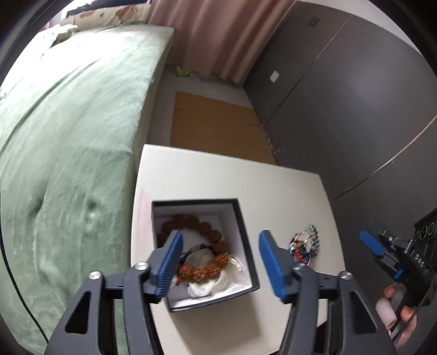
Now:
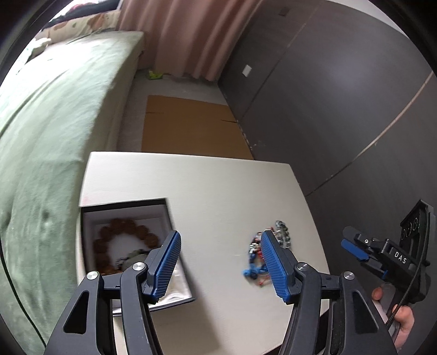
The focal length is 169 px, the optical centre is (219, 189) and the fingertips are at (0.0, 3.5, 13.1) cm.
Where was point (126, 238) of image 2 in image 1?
[188, 233]
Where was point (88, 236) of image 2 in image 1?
[154, 229]
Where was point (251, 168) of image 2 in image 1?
[285, 175]
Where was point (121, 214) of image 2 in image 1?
[187, 210]
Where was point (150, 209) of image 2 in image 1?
[217, 207]
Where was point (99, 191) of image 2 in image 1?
[155, 184]
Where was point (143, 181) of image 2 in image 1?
[195, 179]
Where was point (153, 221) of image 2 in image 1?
[213, 219]
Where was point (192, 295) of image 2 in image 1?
[254, 285]
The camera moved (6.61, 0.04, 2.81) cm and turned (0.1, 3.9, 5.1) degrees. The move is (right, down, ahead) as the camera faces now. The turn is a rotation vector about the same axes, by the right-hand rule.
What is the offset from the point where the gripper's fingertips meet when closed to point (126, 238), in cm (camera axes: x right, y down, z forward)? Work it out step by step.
Match in image 1: (188, 233)
Lens distortion: too large to triangulate
Depth by eye ≈ 18.3 cm
Right of the camera ≈ -11.7 cm
Down from the camera ≈ 6.2 cm
From the fingertips = (right, down, depth) − fingertips = (-11.7, 6.2, 18.3) − (0.0, 3.5, 13.1) = (-11.7, 2.7, 5.2) cm
Would the fingertips close on that exact spot? no
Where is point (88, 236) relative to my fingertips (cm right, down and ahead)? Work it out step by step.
Match in image 1: (154, 229)
Lens distortion: too large to triangulate
Depth by eye ≈ 13.9 cm
Right of the camera ≈ -14.4 cm
Down from the camera ≈ 5.1 cm
From the fingertips = (right, down, depth) − fingertips = (-14.4, 5.1, 13.9) − (0.0, 3.5, 13.1) = (-14.4, 1.6, 0.8) cm
Would the fingertips close on that exact spot? no
